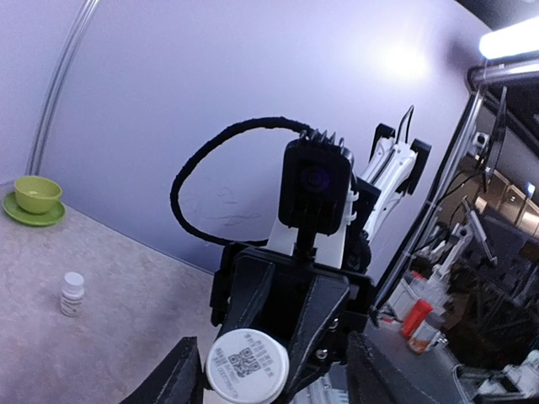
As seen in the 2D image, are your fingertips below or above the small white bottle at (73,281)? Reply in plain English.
The fingertips appear below the small white bottle at (73,281) in the 2D image.
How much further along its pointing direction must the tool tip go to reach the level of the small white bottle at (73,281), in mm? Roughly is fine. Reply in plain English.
Around 187 mm forward.
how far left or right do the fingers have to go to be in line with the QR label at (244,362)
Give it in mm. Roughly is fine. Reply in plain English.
That's 10 mm left.
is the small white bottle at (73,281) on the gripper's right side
no
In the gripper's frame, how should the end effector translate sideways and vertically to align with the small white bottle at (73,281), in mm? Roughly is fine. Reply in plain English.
You'd move 263 mm left and 152 mm down.
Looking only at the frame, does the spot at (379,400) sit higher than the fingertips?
No.
